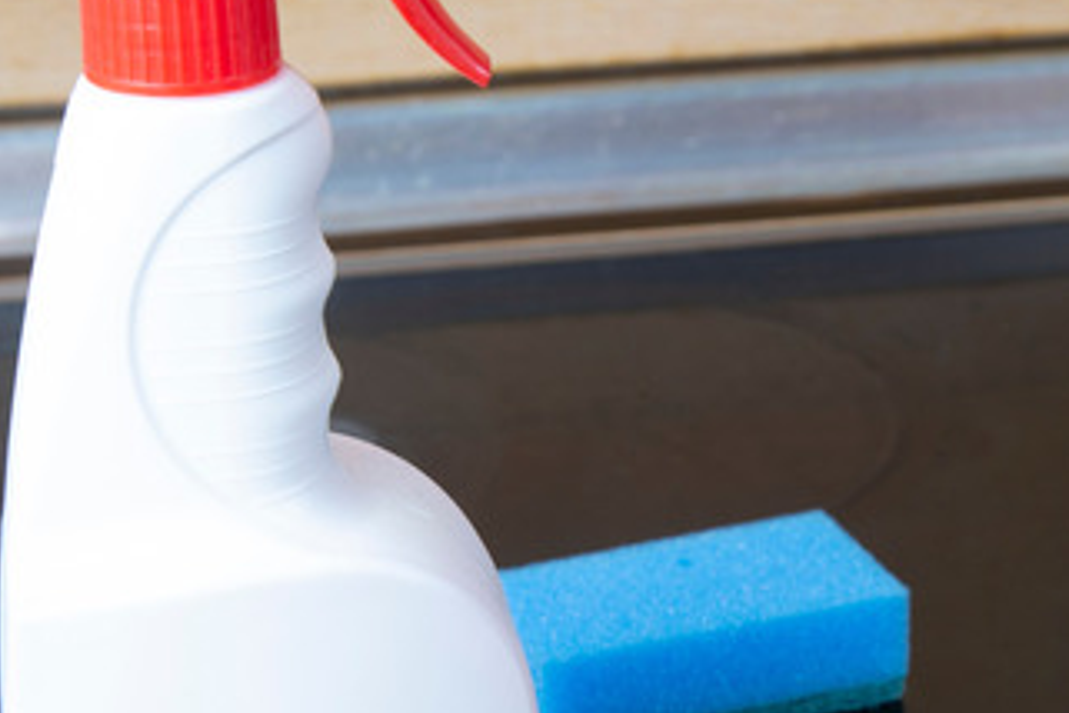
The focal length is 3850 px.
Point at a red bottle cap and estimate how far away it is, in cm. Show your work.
Location: (181, 21)
Edge pixels: (84, 18), (278, 24)
Size in the image = √((278 - 84)² + (24 - 18)²) = 194 px
True size ≈ 3.1 cm
Depth = focal length × true size / size in the image = 3850 × 3.1 / 194 = 61.5 cm
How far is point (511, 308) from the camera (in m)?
1.023
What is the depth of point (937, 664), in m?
0.832
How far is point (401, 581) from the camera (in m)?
0.645
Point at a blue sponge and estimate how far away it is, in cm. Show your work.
Location: (707, 634)
Edge pixels: (527, 661), (904, 608)
Size in the image = √((904 - 527)² + (661 - 608)²) = 381 px
True size ≈ 7.8 cm
Depth = focal length × true size / size in the image = 3850 × 7.8 / 381 = 78.8 cm
